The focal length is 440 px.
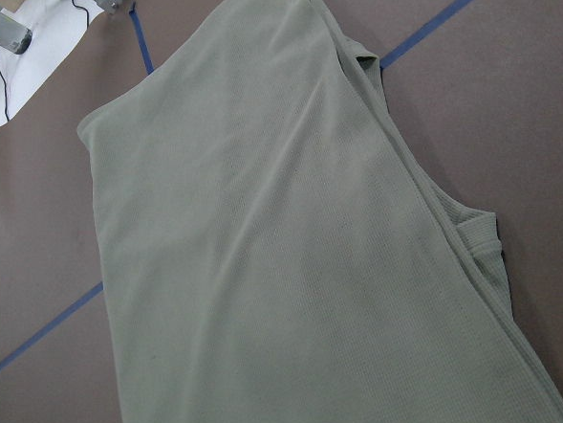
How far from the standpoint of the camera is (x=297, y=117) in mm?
387

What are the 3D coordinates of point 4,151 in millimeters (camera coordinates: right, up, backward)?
(-448, 97, -725)

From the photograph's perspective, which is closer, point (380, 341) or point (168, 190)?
point (380, 341)

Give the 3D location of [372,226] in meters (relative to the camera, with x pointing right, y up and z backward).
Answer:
(0.066, -0.011, -0.320)

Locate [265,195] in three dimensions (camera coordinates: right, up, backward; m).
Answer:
(-0.014, 0.014, -0.382)

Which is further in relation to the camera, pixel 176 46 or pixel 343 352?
pixel 176 46

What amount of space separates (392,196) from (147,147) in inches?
11.95

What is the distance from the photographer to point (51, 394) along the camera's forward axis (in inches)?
19.00

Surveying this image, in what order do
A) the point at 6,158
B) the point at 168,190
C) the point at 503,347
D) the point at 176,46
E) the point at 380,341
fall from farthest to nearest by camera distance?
the point at 6,158 → the point at 176,46 → the point at 168,190 → the point at 380,341 → the point at 503,347

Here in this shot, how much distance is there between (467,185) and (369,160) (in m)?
0.07

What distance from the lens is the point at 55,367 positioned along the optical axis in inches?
19.34

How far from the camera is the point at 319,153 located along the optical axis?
1.189ft

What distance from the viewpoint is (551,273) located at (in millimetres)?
252

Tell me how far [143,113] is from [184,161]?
0.370ft

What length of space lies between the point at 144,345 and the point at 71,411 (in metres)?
0.13

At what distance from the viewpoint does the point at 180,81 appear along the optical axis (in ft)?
1.66

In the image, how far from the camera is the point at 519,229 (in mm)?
268

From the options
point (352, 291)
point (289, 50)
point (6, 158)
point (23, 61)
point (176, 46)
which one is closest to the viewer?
point (352, 291)

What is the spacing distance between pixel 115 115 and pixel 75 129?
3.51 inches

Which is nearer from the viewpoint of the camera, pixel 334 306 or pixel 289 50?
pixel 334 306

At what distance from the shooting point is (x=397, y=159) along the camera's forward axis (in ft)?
1.06

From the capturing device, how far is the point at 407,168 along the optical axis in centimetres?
31.7

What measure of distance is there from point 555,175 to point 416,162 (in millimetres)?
88
